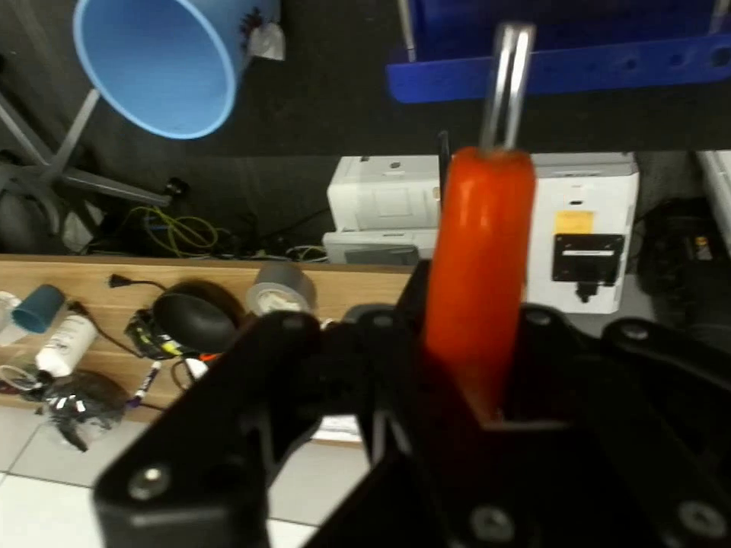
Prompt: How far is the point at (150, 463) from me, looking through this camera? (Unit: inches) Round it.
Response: Somewhere near 3 inches.

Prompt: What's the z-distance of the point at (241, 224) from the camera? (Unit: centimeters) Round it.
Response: It's 179 centimeters away.

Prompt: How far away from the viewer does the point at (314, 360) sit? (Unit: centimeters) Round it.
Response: The camera is 12 centimeters from the point at (314, 360).

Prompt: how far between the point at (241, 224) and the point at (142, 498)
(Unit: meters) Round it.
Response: Just about 1.76 meters.

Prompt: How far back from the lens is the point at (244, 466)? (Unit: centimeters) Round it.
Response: Depth: 8 centimeters.

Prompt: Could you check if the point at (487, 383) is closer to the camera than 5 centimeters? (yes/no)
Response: No.

